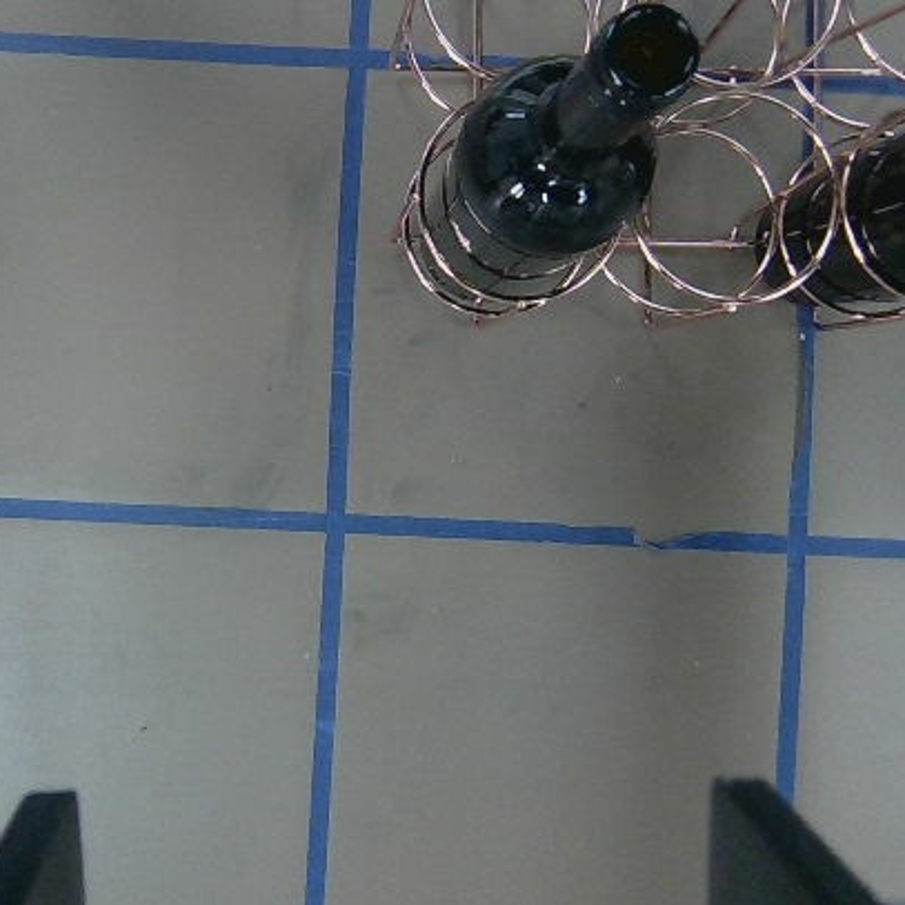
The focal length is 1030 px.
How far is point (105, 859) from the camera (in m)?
0.523
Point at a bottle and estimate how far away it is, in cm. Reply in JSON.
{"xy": [545, 172], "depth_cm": 35.0}
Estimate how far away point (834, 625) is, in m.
0.525
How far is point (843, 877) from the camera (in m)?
0.117
